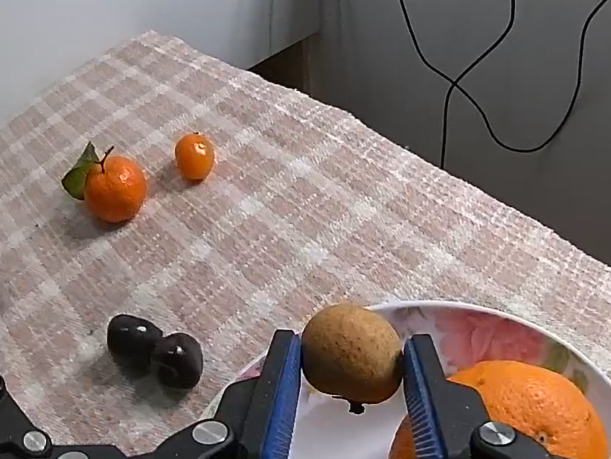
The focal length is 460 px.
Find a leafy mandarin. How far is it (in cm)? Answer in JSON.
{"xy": [115, 188], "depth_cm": 22.8}
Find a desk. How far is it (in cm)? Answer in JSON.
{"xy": [344, 222], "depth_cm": 24.6}
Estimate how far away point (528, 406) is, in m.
0.12
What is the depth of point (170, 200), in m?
0.25
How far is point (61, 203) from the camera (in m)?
0.25
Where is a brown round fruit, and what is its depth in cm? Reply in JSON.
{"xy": [352, 352], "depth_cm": 11.6}
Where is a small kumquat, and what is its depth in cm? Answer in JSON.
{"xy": [196, 156], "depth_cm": 25.6}
